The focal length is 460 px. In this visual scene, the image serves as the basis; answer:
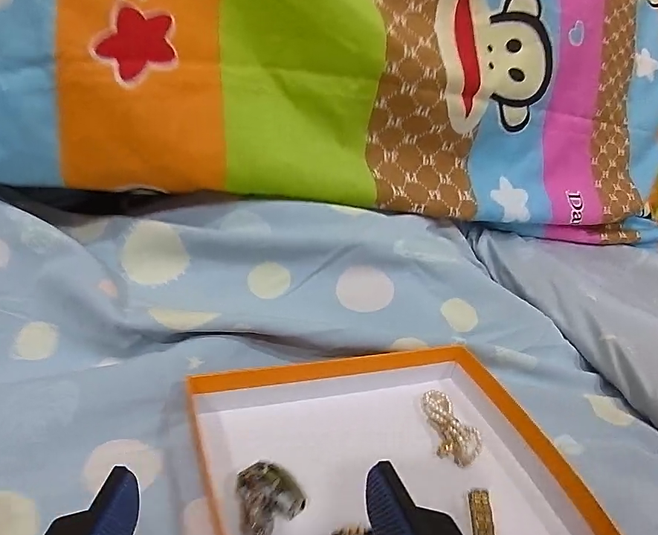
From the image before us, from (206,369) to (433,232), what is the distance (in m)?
0.294

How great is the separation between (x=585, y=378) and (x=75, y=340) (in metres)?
0.433

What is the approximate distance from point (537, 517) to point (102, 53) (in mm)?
440

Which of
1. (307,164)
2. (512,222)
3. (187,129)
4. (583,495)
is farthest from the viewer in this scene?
(512,222)

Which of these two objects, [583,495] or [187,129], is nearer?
[583,495]

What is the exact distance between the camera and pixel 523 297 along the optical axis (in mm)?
470

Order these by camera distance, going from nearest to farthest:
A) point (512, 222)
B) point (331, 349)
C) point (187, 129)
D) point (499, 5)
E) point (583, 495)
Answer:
point (583, 495) → point (331, 349) → point (187, 129) → point (499, 5) → point (512, 222)

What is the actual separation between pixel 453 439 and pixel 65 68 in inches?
15.25

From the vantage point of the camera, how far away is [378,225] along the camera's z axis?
1.333 feet

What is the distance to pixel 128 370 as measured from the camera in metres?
0.261

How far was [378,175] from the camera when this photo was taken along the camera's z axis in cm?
44.9

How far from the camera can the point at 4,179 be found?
0.308 metres

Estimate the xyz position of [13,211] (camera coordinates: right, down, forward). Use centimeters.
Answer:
(-26.2, -5.9, 32.2)

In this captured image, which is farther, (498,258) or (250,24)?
(498,258)

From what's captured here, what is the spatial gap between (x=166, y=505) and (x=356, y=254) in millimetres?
249

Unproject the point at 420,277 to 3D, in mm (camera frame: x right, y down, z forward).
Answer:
(79, 7, 392)

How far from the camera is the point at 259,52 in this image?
0.367 metres

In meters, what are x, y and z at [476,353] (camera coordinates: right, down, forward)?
(0.118, 0.063, 0.344)

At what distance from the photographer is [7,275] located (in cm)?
30.9

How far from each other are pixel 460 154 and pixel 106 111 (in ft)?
1.215

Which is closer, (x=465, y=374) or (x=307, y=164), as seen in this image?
(x=465, y=374)

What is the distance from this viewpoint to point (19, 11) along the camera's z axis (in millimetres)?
259

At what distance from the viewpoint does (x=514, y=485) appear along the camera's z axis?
0.826 feet
